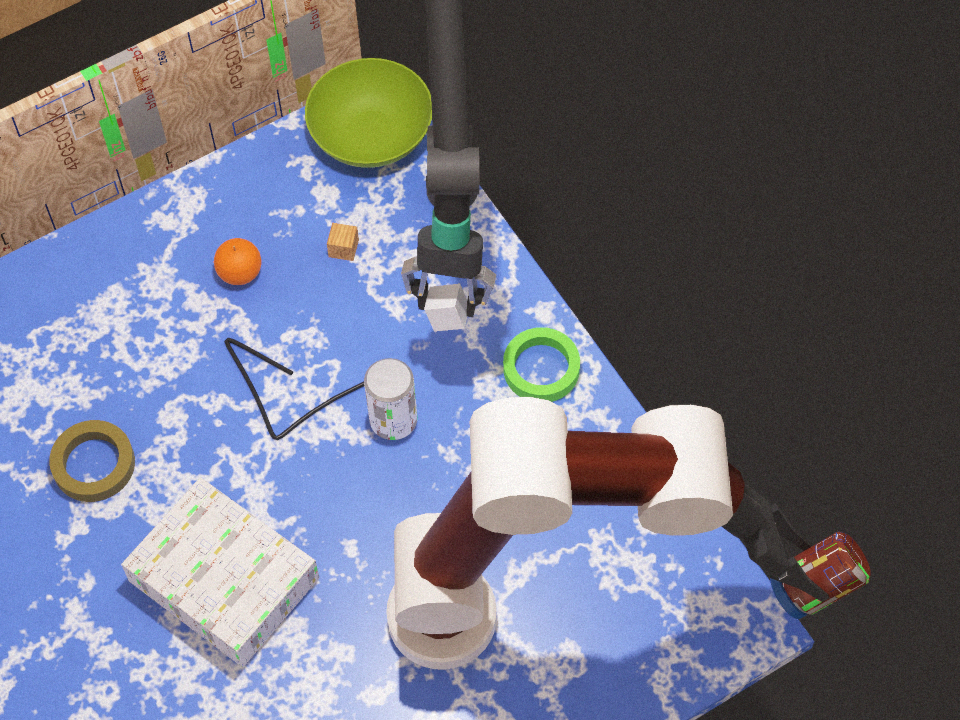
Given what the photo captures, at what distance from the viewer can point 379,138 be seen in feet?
9.66

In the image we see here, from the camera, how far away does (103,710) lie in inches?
99.82

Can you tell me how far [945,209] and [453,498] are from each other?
1902mm

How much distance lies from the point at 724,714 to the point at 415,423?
1.00 metres

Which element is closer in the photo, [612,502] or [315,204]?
[612,502]

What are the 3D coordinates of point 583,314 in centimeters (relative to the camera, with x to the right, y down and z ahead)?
(19.7, -8.7, 377.1)

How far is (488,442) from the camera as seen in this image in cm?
215.4

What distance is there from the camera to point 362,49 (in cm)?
407.6

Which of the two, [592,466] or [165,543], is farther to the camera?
[165,543]

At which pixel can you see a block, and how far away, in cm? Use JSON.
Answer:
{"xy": [446, 307], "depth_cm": 257.9}

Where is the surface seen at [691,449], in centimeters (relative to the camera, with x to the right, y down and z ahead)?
(24.1, 10.2, 225.4)

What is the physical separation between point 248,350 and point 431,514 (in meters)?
0.48

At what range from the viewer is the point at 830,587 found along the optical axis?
245.9 cm

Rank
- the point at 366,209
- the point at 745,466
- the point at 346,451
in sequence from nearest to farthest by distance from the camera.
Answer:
the point at 346,451
the point at 366,209
the point at 745,466

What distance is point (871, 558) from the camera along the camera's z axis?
3.52 m

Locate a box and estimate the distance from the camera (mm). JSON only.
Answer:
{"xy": [221, 571], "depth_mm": 2558}

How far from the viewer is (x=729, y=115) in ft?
13.07

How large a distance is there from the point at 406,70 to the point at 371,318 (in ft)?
1.30

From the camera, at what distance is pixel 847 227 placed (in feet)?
12.65
